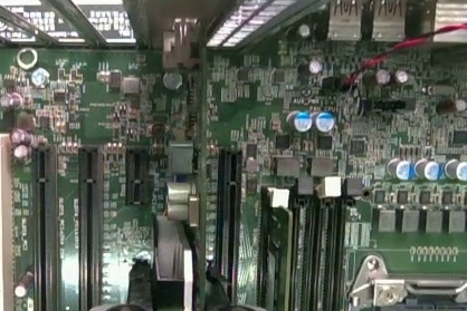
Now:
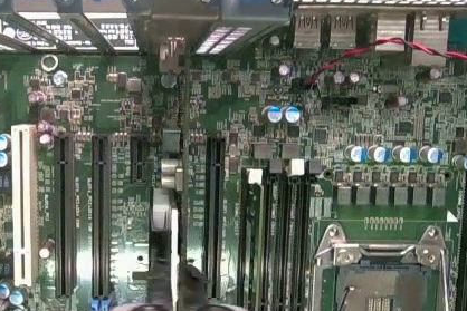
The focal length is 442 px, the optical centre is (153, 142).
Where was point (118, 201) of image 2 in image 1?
[112, 226]
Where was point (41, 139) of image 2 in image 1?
[17, 152]
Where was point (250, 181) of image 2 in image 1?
[274, 204]
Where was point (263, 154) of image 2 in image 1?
[287, 170]
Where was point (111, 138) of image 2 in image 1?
[102, 151]
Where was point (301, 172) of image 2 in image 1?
[336, 193]
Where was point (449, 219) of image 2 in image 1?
out of view
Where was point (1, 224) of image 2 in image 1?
out of view
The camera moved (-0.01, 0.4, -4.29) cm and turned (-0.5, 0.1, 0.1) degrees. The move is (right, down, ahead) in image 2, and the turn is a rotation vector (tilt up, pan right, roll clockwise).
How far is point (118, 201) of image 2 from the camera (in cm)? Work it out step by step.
Same point in image 1: (112, 226)
Lens distortion: small
With the camera's turn undone = (112, 226) rotated by (0.5, -0.1, -0.1) degrees = (111, 222)
Disparity in y = 222 - 201 = 21 px
Pixels from centre = 222 - 142 = 80 px
Depth = (focal length * move down - pixels from centre * move ahead) / disparity = (442 * 0.4 - 80 * (-4.29)) / 21 = (176.8 - (-343.2)) / 21 = 520 / 21 = 24.8 cm
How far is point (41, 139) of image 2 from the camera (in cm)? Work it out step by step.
Same point in image 1: (17, 152)
Lens distortion: small
With the camera's turn undone = (17, 152) rotated by (0.5, -0.1, -0.1) degrees = (16, 148)
Disparity in x = 16 - 41 = -25 px
Pixels from centre = 16 - 153 = -137 px
Depth = (focal length * move right - pixels from centre * move ahead) / disparity = (442 * (-0.01) - (-137) * (-4.29)) / (-25) = (-4.42 - 587.73) / (-25) = -592.15 / (-25) = 23.7 cm
